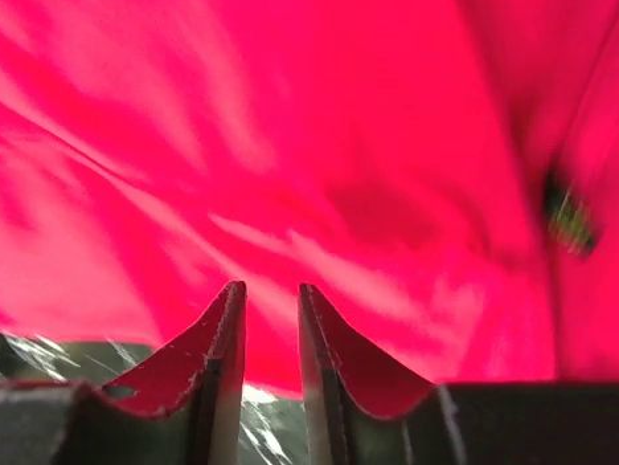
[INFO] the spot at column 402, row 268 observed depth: 16.6 cm.
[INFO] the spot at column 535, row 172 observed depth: 13.5 cm.
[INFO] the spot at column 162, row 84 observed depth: 16.0 cm.
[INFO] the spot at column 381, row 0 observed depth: 12.3 cm.
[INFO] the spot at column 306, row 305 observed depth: 13.0 cm.
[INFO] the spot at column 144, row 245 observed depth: 21.2 cm.
